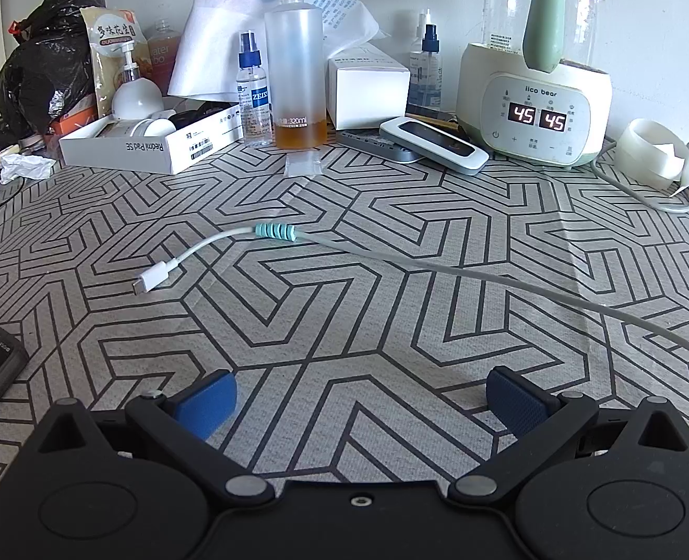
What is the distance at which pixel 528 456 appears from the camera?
61 mm

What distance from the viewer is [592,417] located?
70 millimetres

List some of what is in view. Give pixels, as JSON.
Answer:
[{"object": "white carton", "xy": [366, 93]}, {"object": "Redmi Pad SE box", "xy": [152, 143]}, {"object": "tall frosted bottle", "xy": [294, 72]}, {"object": "white charging cable", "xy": [276, 232]}, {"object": "small ZEISS spray bottle", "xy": [254, 93]}]

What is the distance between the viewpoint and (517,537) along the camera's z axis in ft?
0.147

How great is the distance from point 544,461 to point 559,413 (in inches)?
0.74

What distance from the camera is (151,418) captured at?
73 millimetres

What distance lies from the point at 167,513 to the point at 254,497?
15 mm

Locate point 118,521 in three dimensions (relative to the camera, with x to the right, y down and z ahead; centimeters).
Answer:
(-3.6, 3.8, 4.5)

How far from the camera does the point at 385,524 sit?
49mm

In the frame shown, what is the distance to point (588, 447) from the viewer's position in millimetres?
71

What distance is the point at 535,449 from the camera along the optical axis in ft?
0.207

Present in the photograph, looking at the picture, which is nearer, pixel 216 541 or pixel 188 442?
pixel 216 541

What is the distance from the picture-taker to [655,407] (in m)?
0.065

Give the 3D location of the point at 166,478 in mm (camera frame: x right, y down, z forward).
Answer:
(-31, 34, 56)

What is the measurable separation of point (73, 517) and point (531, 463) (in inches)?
3.15

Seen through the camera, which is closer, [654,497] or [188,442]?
[654,497]
